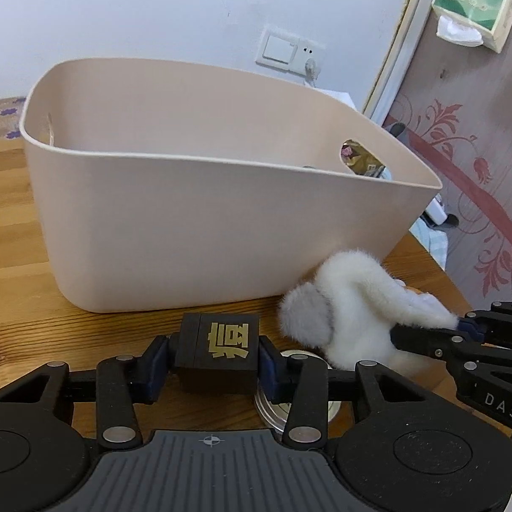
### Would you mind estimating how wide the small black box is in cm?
3.5 cm

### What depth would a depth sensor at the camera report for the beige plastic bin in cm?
11.8 cm

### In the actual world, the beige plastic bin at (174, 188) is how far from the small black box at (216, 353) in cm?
7.0 cm

